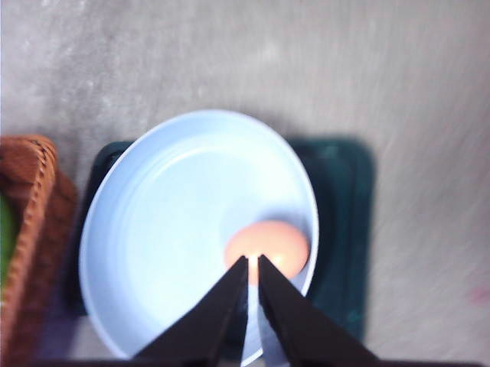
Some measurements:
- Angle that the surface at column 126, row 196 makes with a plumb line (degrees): 47°
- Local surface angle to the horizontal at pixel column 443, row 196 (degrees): 0°
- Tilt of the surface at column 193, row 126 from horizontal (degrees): 48°
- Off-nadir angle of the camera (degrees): 28°
